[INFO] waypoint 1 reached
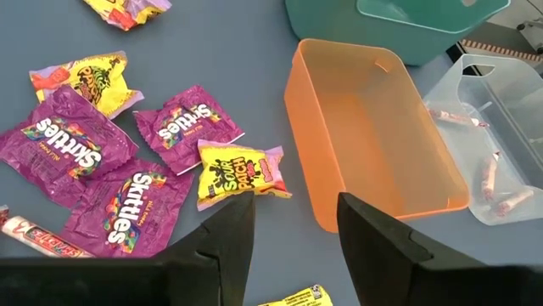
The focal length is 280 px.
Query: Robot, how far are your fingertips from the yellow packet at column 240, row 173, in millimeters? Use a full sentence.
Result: From the fingertips, the distance to the yellow packet at column 240, row 173 comes to 126 millimetres.
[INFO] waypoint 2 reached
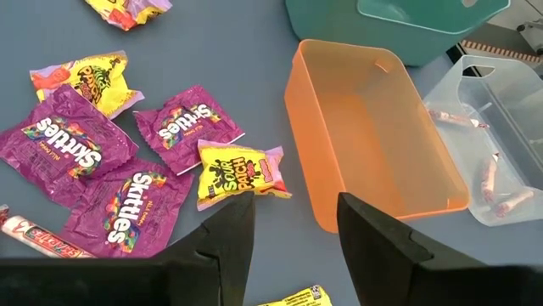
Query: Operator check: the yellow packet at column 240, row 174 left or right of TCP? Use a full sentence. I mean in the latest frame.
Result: In the photo, the yellow packet at column 240, row 174 is found to the left of the gripper.
